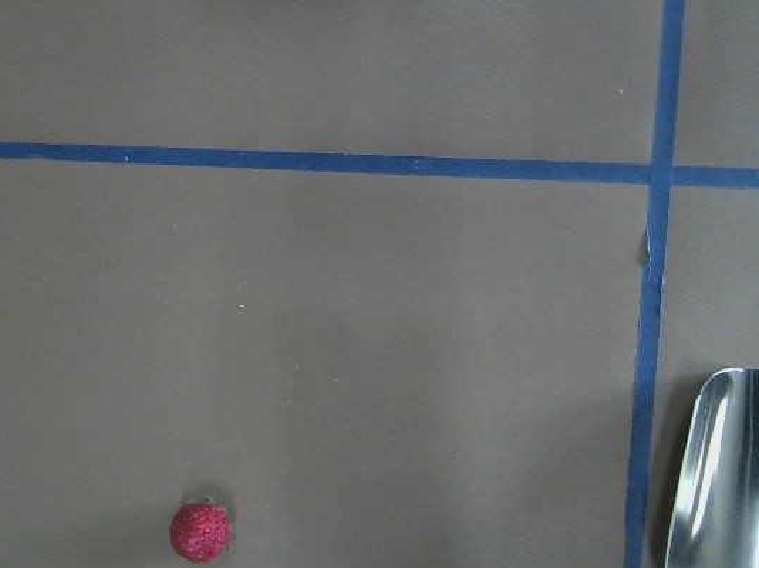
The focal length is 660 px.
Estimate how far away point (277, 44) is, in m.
0.362
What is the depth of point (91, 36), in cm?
37.8
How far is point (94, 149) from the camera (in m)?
0.378
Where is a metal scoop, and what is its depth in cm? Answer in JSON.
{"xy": [741, 544], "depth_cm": 31.1}
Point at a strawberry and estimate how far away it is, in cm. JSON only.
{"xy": [201, 527], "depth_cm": 34.7}
